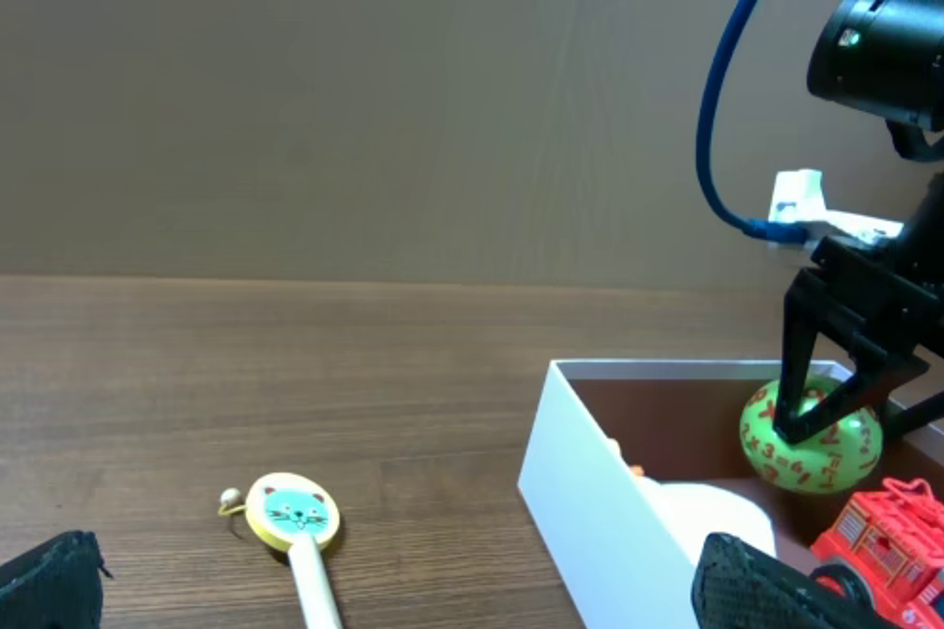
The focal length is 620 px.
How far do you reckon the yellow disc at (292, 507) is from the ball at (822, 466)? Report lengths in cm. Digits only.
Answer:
27.9
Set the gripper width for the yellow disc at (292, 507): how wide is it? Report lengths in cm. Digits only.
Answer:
4.9
